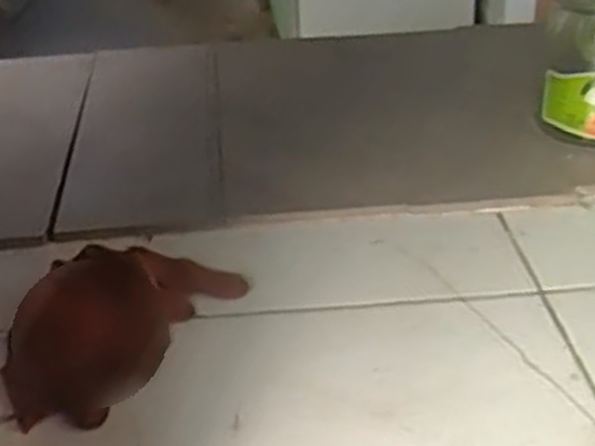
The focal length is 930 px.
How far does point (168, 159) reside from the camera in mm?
836

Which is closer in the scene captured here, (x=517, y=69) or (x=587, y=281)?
(x=587, y=281)

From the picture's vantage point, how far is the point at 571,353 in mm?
564

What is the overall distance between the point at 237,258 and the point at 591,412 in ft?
0.836

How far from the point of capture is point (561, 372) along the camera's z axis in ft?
1.804

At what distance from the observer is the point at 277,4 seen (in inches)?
99.50

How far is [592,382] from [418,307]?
11.7cm

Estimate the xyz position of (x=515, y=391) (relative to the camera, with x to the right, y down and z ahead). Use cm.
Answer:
(12.4, 9.5, 53.6)

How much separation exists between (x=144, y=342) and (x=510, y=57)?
57.0cm

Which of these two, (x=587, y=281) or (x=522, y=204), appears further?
(x=522, y=204)

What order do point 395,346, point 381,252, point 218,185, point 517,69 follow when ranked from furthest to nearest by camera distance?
point 517,69 → point 218,185 → point 381,252 → point 395,346

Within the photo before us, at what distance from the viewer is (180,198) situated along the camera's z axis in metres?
0.830

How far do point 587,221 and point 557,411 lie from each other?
0.699 feet

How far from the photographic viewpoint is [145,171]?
849 mm

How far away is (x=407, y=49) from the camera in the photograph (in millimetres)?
1023

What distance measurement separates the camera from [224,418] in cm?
52.4

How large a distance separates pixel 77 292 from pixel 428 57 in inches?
21.87

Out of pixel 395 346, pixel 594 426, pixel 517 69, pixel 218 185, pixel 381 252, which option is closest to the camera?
pixel 594 426

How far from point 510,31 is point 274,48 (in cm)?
26.0

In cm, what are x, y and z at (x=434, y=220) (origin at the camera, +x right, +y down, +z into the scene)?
(10.1, -0.2, 68.9)

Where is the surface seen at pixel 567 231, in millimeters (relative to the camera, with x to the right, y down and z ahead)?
(196, 6, 682)

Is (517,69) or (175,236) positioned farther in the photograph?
(517,69)

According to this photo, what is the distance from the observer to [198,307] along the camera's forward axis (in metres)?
0.602
